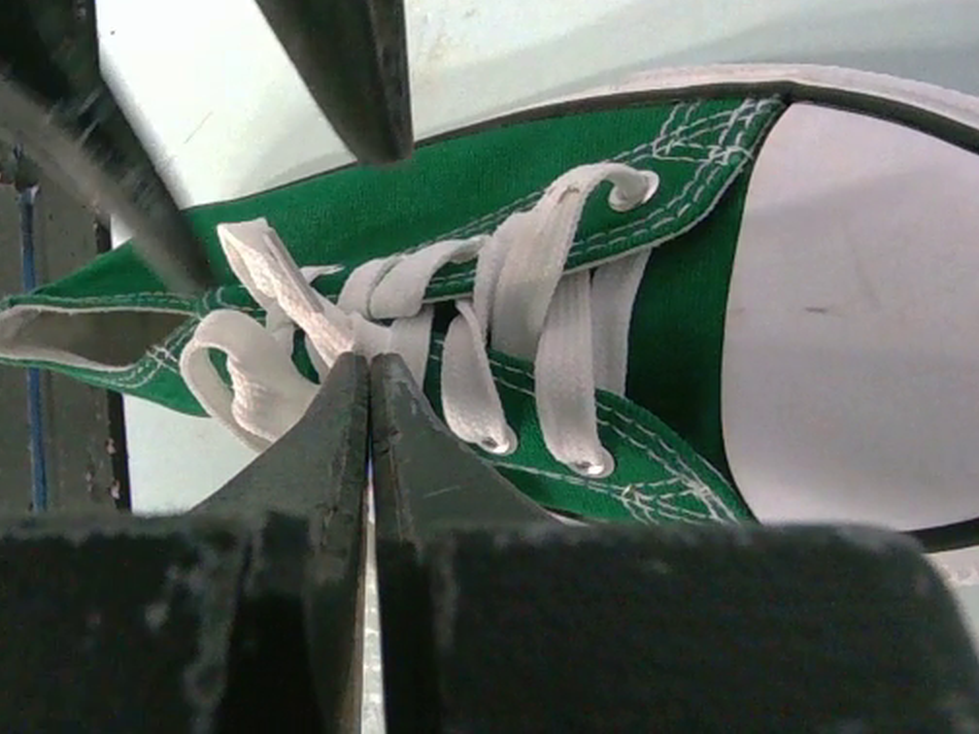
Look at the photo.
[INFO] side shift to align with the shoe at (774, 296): Right: 6.2 cm
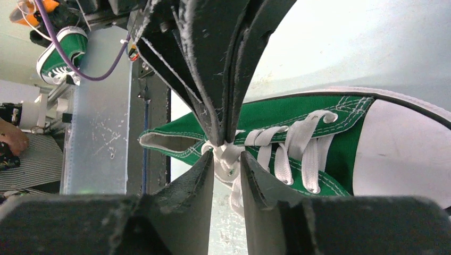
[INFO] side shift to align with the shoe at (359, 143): Right: 7.9 cm
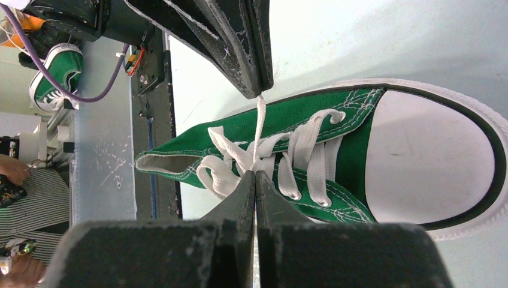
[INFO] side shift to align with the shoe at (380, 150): Right: 6.2 cm
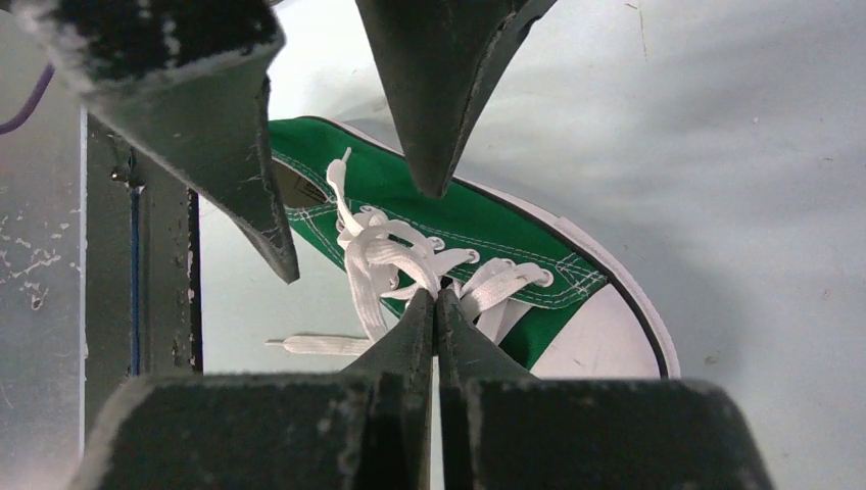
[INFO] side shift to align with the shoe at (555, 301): Right: 5.1 cm
